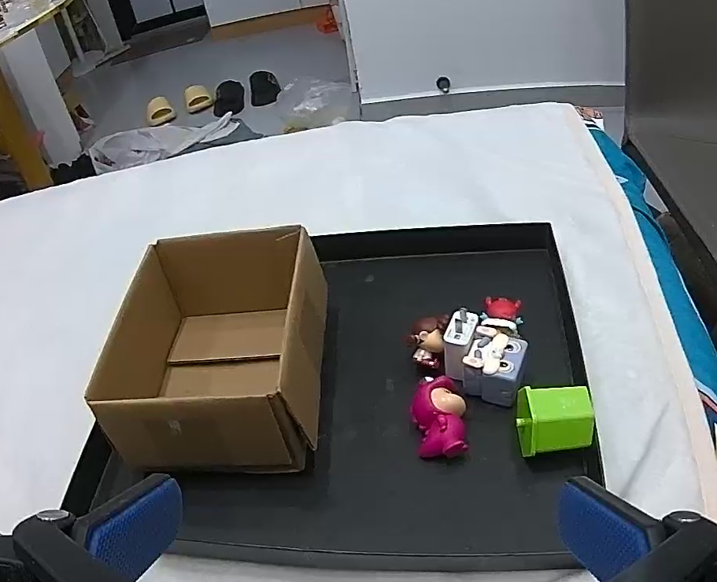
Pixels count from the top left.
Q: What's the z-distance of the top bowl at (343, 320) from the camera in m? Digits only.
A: Not in this picture
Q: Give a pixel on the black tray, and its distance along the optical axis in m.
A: (556, 269), 0.535 metres
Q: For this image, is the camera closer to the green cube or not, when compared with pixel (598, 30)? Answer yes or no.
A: Yes
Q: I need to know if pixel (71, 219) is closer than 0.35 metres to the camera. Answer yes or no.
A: No
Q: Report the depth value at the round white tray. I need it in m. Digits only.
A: Not in the image
